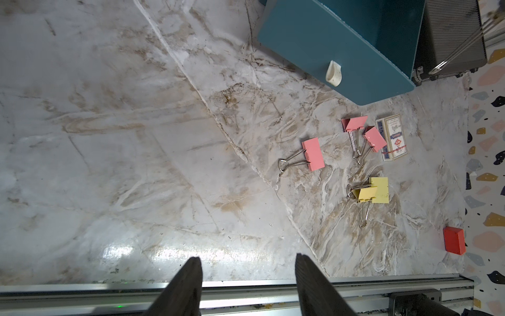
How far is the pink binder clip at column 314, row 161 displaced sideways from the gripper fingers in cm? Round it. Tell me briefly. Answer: From here, 11 centimetres right.
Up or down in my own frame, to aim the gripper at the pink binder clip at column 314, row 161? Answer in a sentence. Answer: You'd move down.
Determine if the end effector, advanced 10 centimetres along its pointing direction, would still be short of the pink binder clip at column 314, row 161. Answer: Yes.
